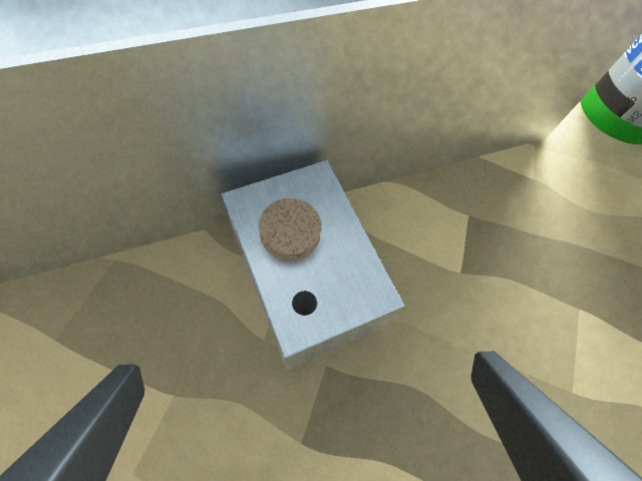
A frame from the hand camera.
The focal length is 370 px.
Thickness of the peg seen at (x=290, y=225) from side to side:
27 mm
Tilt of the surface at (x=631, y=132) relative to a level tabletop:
90 deg
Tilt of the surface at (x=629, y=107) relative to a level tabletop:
90 deg
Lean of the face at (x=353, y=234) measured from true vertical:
90 deg
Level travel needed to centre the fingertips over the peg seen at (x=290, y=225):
62 mm
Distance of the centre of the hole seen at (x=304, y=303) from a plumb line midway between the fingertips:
30 mm
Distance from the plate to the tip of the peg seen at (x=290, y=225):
7 mm
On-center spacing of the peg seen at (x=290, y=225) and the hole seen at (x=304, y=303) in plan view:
33 mm
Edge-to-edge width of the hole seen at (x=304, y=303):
11 mm
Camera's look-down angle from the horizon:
65 deg
